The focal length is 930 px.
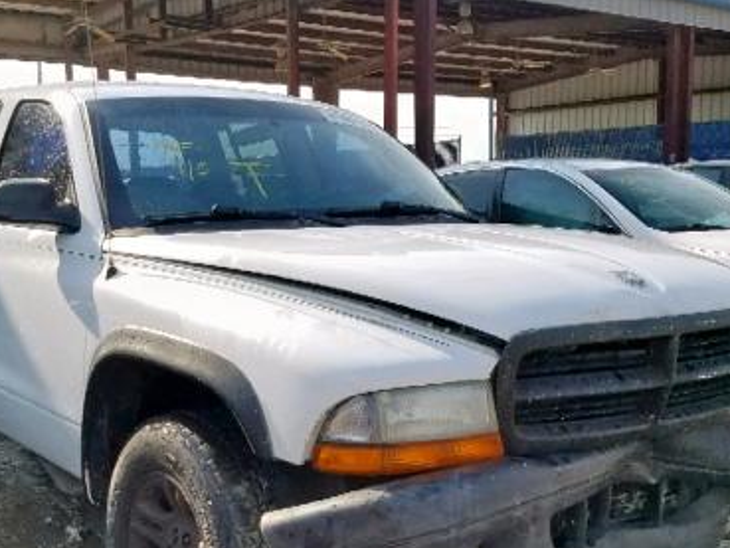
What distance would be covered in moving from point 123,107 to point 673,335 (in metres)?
1.99

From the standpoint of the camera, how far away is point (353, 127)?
380cm

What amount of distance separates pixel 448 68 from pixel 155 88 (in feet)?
79.5

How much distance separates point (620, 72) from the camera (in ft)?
91.2

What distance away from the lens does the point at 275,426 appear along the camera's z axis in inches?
82.0

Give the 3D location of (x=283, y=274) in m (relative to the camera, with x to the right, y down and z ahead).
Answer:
(-0.21, 0.00, 2.40)

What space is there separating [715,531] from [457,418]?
3.07 ft

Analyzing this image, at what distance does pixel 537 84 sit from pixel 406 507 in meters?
28.8

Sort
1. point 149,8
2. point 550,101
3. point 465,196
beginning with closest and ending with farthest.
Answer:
point 465,196
point 149,8
point 550,101

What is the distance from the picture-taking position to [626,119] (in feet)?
92.2

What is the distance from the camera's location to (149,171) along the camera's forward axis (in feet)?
10.1

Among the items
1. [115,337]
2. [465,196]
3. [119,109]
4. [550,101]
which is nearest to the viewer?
[115,337]

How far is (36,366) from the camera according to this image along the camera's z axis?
3182 mm

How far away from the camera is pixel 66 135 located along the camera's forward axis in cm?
320

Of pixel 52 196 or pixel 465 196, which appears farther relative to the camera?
pixel 465 196

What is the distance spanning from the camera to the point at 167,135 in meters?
3.20

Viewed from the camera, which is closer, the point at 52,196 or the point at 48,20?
the point at 52,196

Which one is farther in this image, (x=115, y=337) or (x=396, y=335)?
(x=115, y=337)

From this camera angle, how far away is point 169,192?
304 centimetres

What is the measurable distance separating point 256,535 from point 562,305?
0.90m

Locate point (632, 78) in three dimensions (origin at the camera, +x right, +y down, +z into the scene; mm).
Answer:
(7735, -5696, 27608)

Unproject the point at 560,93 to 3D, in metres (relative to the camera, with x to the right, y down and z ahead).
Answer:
(6.13, -5.66, 29.69)

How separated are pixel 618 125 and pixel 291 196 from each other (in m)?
26.5
